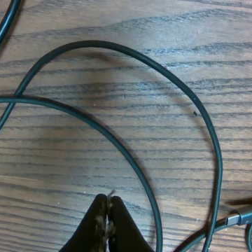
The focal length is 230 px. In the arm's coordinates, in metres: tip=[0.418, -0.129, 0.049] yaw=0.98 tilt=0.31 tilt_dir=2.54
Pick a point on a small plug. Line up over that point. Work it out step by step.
Small plug: at (244, 216)
Where the gripper would land: (109, 166)
Gap right in the picture ~ 0.083 m
Gap up in the picture ~ -0.026 m
Picture right, in the arm's axes = (cos(yaw), sin(yaw)) = (cos(0.98), sin(0.98)) = (0.557, 0.830)
Picture up, in the arm's axes = (-sin(yaw), cos(yaw)) = (-0.830, 0.557)
Move = gap right * picture right + gap up * picture up = 0.083 * (0.557, 0.830) + (-0.026) * (-0.830, 0.557) = (0.068, 0.054) m
New position = tip + move = (0.418, -0.129) + (0.068, 0.054) = (0.486, -0.075) m
Length of the move = sqrt(0.068**2 + 0.054**2) = 0.087 m
Lined up before moving (within 0.02 m)? 0.087 >= 0.02, so no
